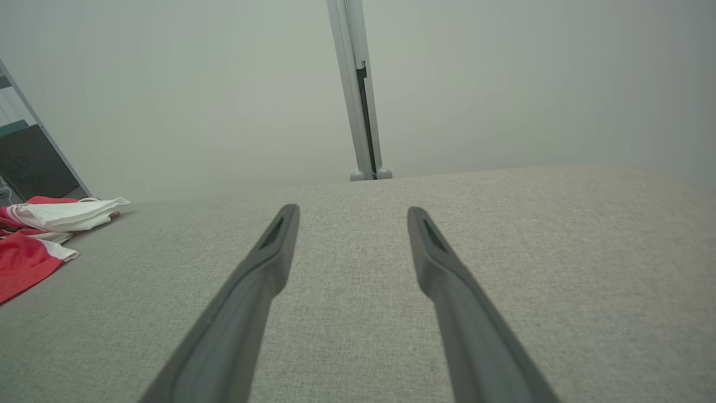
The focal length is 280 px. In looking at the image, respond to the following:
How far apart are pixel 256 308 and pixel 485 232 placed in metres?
0.248

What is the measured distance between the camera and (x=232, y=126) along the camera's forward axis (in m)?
0.695

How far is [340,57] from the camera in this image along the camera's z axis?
572 millimetres

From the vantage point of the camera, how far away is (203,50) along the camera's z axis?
0.607 meters

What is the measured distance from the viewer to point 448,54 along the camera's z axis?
0.538m

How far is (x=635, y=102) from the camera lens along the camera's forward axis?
0.518m

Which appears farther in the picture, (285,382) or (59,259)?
(59,259)

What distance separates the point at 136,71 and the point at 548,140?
3.242 feet

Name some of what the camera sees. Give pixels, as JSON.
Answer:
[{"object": "garment", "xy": [28, 258]}]

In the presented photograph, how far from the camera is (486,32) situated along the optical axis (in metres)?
0.508

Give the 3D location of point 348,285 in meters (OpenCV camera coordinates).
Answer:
(-0.007, 0.075, 0.234)

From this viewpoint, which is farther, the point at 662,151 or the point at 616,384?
the point at 662,151

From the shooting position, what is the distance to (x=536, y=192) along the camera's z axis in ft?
1.030

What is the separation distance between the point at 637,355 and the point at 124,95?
1.023 meters

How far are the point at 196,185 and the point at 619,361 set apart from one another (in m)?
0.937

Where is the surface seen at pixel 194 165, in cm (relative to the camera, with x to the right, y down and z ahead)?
(-46.8, -9.3, 78.2)

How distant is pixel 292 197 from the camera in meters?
0.403

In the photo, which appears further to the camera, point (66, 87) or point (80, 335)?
point (66, 87)
